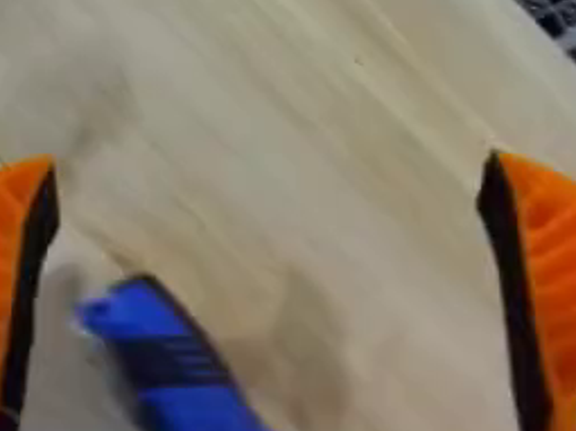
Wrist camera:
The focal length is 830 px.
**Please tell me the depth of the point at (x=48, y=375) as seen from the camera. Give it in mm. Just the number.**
423

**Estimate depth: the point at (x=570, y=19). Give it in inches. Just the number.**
54.8

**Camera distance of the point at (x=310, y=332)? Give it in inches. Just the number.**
18.8

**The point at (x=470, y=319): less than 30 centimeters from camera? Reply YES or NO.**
NO

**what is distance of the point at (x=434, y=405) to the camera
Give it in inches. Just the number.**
19.7

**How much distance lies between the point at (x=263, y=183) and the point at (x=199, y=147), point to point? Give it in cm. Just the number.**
4.3

